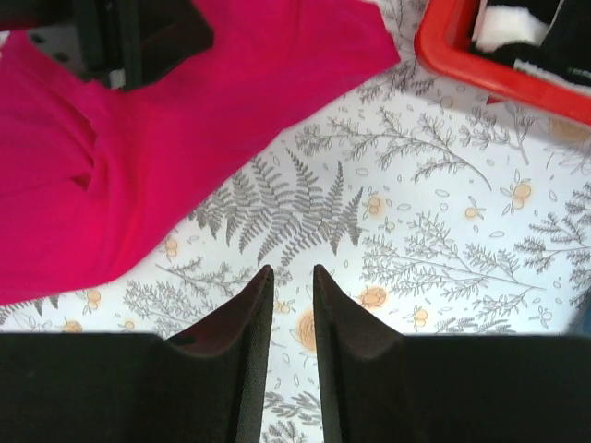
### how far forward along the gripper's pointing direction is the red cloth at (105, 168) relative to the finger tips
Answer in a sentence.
Only counting the approach direction, the red cloth at (105, 168) is forward of the fingertip plane by 0.147 metres.

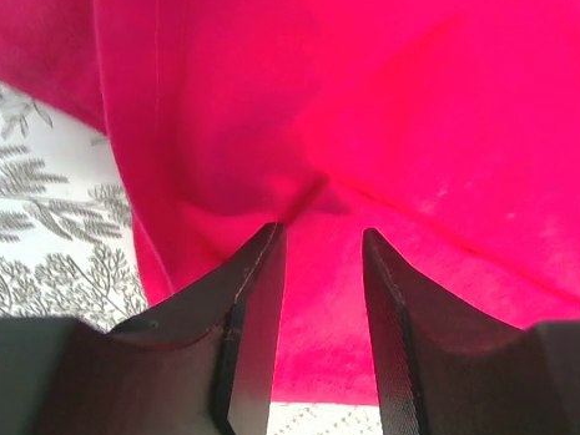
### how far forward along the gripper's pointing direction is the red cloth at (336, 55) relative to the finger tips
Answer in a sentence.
Only counting the approach direction, the red cloth at (336, 55) is forward of the fingertip plane by 0.025 metres.

